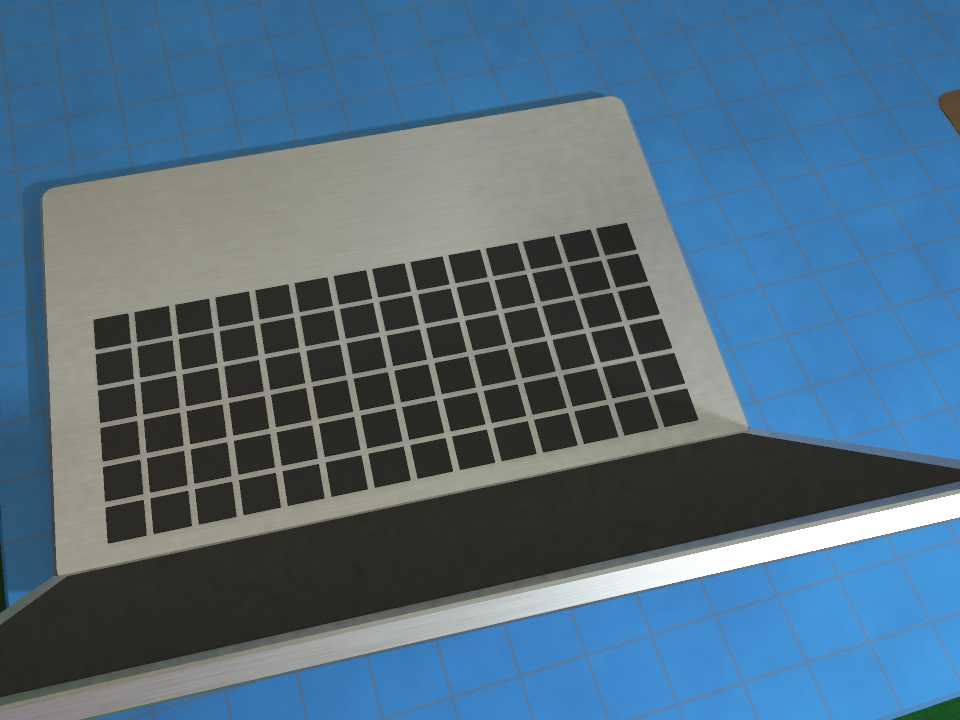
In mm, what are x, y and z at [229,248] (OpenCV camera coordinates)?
(-123, -55, 491)

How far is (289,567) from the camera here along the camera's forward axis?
331 mm

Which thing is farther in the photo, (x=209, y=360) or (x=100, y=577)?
(x=209, y=360)

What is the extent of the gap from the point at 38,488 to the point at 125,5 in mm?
298

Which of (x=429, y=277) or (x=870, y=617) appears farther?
(x=429, y=277)

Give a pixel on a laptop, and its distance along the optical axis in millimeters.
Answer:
(393,412), 451 millimeters

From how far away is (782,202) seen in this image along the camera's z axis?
1.728ft

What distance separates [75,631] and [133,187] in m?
0.28

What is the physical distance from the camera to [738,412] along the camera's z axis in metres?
0.46

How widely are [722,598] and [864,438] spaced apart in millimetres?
106

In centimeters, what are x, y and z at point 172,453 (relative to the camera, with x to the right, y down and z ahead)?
(-13.5, 4.1, 43.9)

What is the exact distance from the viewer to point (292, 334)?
1.536 feet

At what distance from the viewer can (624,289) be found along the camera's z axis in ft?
1.59

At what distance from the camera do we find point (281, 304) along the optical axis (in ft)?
1.56

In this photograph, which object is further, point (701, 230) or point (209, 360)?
point (701, 230)

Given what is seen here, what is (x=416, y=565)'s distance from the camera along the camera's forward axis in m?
0.29

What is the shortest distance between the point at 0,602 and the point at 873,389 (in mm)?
724

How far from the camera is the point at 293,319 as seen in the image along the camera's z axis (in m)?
0.47
